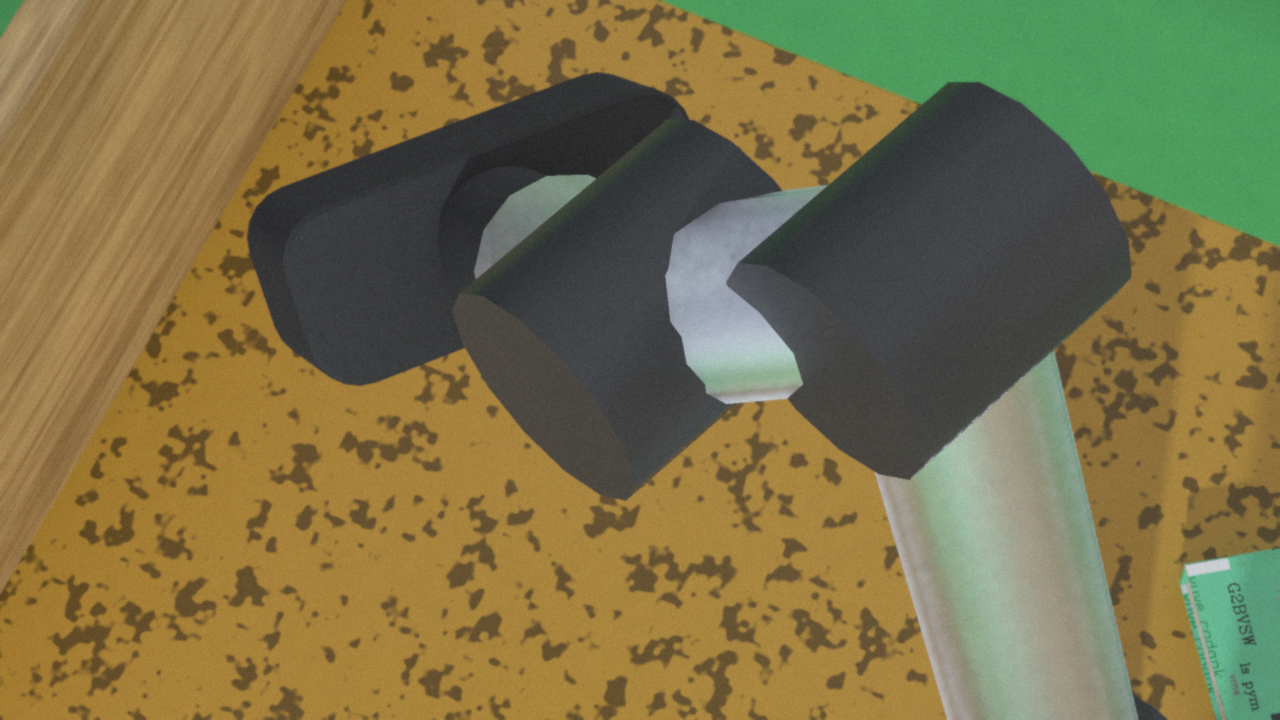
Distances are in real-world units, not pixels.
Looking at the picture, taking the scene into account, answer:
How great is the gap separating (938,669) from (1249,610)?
0.34 meters

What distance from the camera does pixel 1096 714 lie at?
3.673 ft

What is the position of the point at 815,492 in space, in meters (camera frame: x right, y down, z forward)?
(0.066, 0.050, 1.472)

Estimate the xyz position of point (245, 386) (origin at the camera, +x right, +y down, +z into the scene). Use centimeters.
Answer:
(-15.0, 1.0, 149.2)

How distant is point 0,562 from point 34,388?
0.255 feet

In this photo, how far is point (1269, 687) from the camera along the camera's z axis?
4.654ft

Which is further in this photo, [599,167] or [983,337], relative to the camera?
[599,167]

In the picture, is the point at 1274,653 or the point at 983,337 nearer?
the point at 983,337

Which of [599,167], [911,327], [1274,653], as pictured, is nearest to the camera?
[911,327]

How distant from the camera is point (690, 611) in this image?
1.45 m

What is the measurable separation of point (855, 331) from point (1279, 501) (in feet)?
1.79

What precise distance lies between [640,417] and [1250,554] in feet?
1.59

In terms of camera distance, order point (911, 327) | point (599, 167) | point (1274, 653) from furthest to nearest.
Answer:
point (1274, 653)
point (599, 167)
point (911, 327)

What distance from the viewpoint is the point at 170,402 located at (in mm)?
1489

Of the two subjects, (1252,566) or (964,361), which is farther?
(1252,566)

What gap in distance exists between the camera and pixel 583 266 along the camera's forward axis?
3.336ft

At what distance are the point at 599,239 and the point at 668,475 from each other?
460 millimetres

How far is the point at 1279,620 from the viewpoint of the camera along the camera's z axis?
1.43 metres

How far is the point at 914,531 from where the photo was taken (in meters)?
1.05

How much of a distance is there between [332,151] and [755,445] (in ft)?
0.68

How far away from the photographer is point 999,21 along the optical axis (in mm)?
2629

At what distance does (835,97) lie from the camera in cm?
154.9

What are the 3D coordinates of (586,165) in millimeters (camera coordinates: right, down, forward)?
(-16, -58, 1175)
